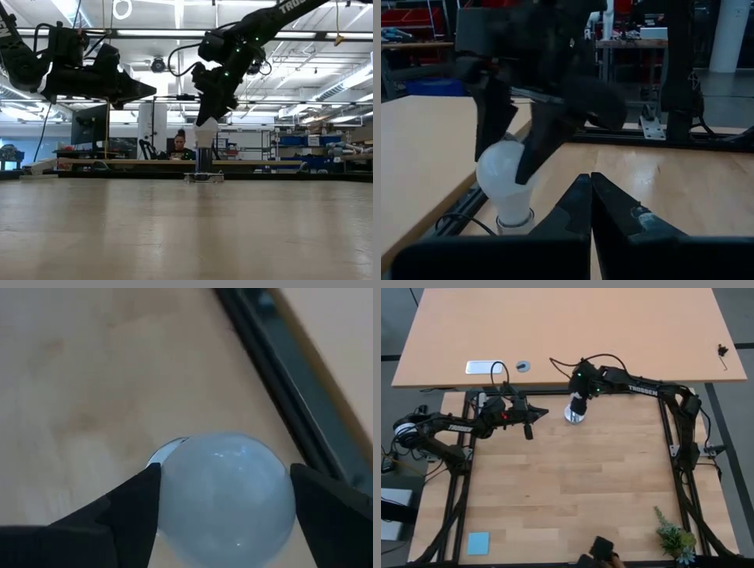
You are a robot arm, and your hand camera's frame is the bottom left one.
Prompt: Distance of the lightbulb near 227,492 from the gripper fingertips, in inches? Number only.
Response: 0.5

